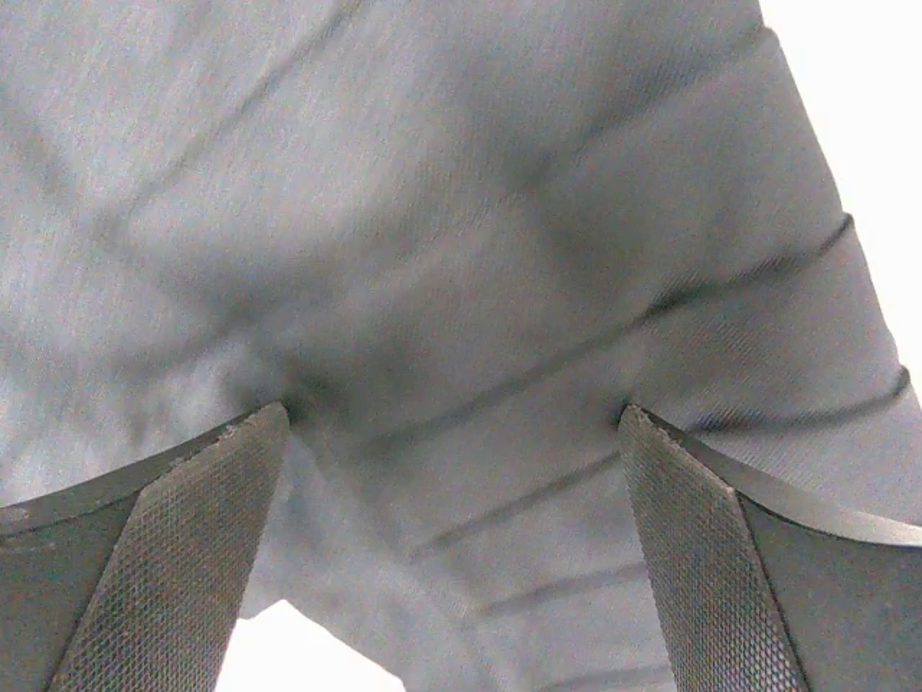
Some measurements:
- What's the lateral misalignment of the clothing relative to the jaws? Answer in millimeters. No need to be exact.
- It's 3 mm right.
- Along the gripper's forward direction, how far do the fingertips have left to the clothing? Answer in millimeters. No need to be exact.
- Approx. 11 mm.
